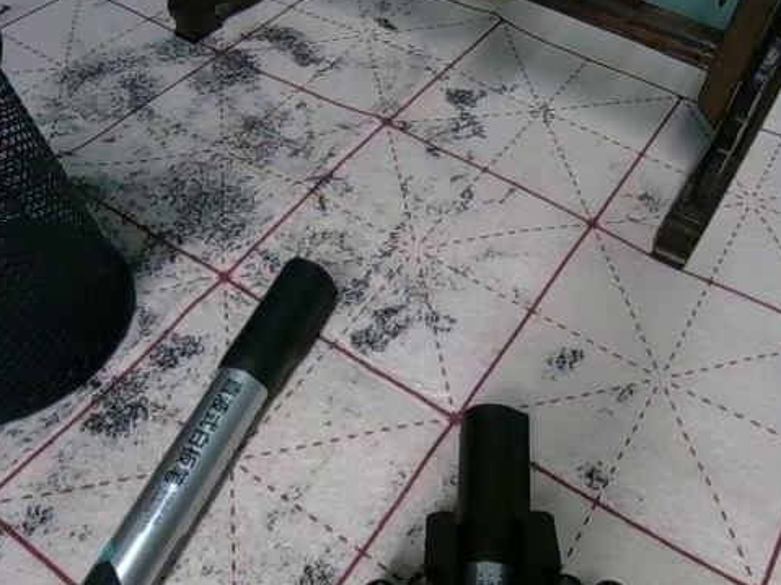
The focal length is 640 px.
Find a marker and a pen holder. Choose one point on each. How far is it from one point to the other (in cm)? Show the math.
Marker: at (276, 338), depth ≈ 20.1 cm
Pen holder: at (36, 289), depth ≈ 17.5 cm
Offset in the image plane ≈ 6.1 cm
Depth offset = 20.1 - 17.5 = 2.6 cm
Distance = √(offset in the image plane² + depth offset²) = √(6.1² + 2.6²) = 6.6 cm
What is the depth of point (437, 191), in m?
0.257
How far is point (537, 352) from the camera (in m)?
0.218
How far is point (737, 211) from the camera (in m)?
0.259
